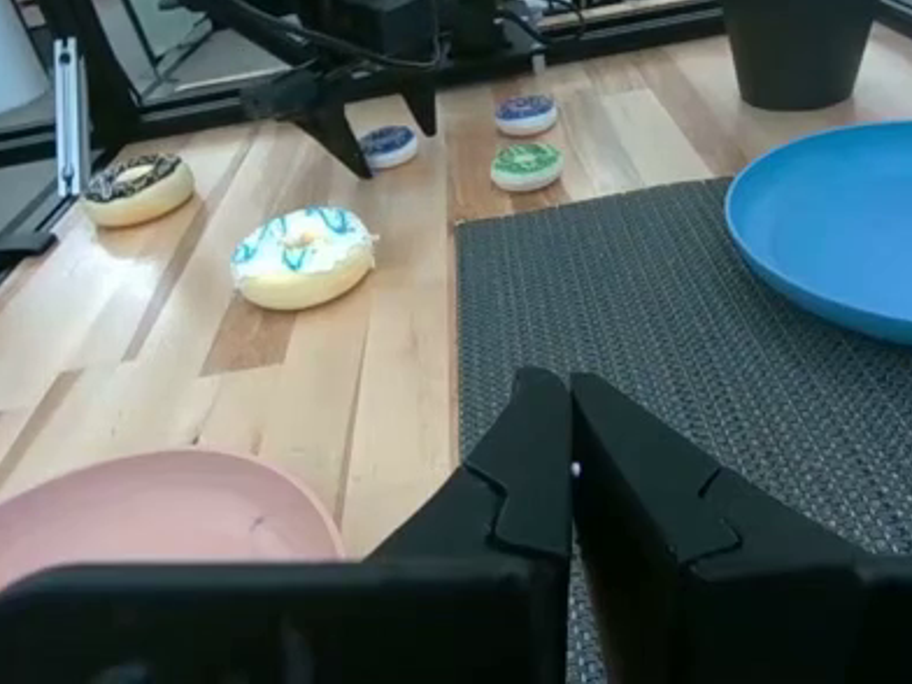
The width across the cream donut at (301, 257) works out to 8.1 centimeters.
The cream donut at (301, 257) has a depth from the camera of 42.7 centimeters.
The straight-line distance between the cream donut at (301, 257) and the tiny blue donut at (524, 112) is 24.1 centimeters.
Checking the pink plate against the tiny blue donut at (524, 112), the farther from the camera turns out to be the tiny blue donut.
